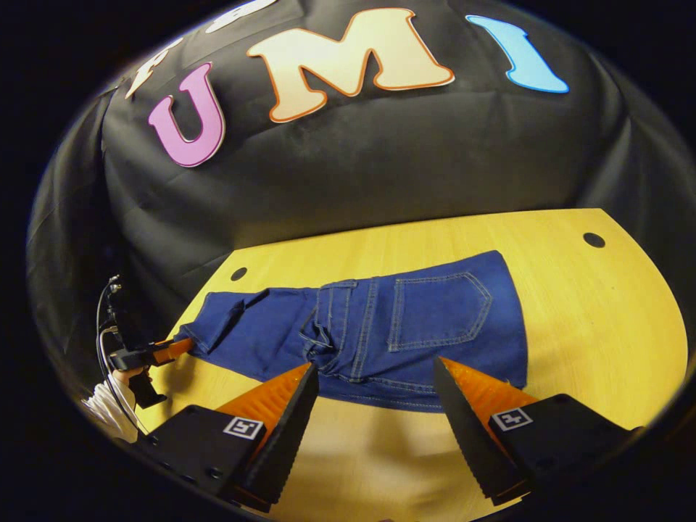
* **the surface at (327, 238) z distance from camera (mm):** 581
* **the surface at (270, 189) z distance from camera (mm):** 495
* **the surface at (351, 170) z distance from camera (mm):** 440
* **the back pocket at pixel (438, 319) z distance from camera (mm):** 256
